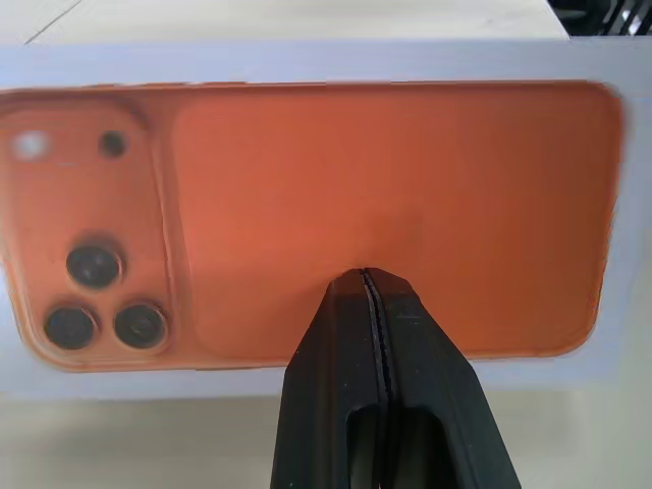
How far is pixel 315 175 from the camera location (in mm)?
94

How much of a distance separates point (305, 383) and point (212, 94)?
0.067 meters

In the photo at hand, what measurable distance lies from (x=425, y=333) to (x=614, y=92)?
75mm

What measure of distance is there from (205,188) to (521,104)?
76 mm

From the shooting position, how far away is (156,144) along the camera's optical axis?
0.093m

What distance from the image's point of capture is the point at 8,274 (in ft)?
0.326

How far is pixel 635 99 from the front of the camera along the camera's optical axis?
9.2cm

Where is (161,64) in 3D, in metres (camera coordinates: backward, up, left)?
(-0.089, 0.041, 0.037)

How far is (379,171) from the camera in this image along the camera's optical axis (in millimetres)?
94

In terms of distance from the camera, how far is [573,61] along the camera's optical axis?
9.0cm

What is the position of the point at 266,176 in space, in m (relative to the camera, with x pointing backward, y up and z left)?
(-0.094, 0.016, 0.014)

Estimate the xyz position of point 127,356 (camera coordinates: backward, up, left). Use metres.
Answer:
(-0.106, -0.029, 0.053)

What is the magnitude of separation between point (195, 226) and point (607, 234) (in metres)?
0.102

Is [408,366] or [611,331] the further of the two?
[611,331]

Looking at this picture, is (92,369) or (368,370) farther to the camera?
(92,369)

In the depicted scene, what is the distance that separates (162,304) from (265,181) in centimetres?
4.1

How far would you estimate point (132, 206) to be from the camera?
9.6 cm

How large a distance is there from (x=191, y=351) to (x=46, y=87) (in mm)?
72

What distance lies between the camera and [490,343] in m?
0.106

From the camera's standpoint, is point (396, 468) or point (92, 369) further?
point (92, 369)

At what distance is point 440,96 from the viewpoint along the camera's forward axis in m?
0.092
